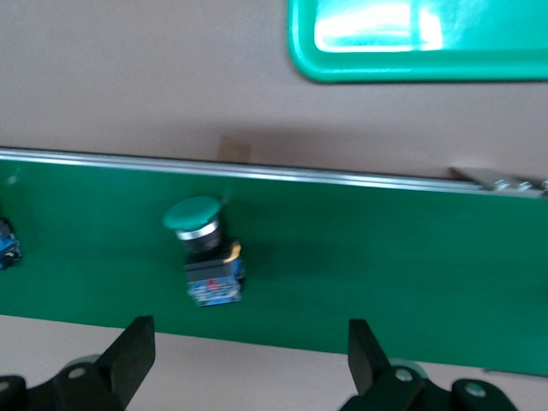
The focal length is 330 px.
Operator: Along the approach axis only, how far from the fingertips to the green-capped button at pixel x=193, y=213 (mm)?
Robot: 74 millimetres ahead.
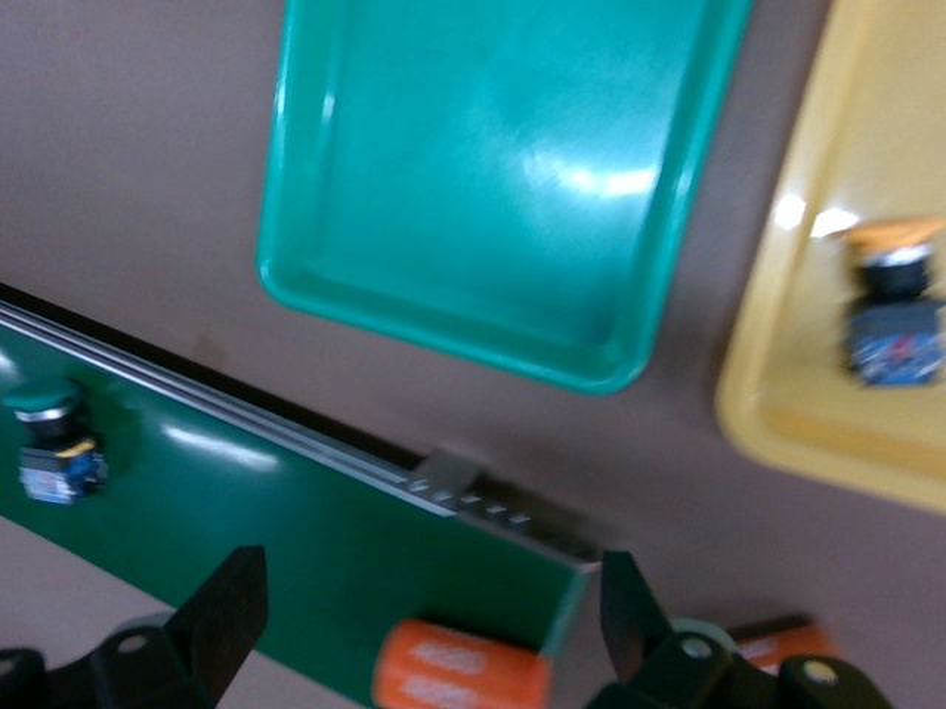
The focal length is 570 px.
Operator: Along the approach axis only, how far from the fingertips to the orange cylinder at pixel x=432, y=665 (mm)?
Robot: 132 millimetres ahead.
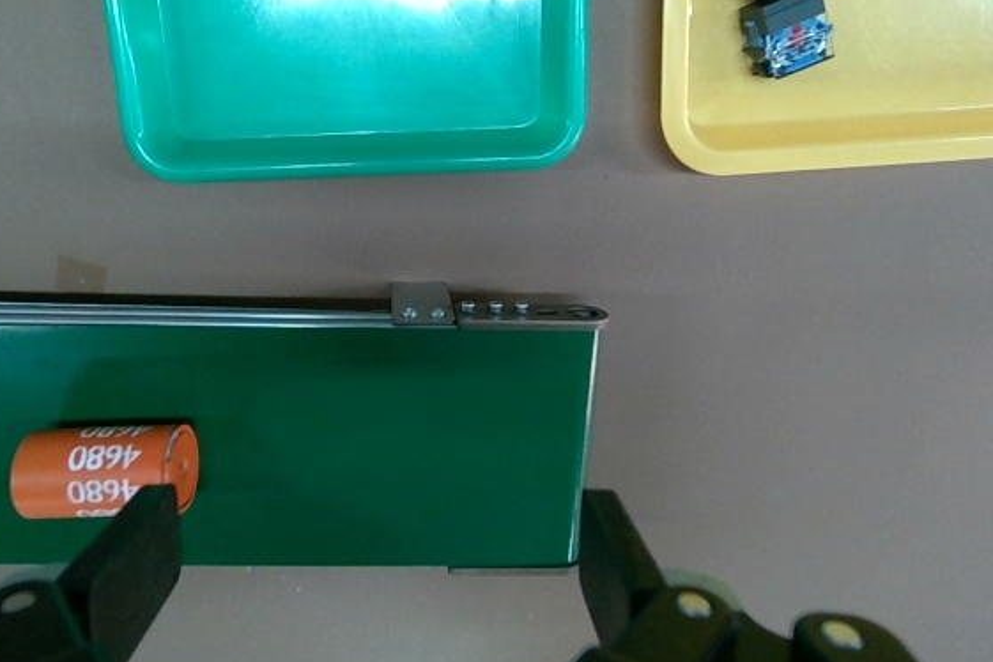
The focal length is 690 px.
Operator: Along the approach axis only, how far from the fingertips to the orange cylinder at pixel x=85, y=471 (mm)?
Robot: 173 millimetres ahead.
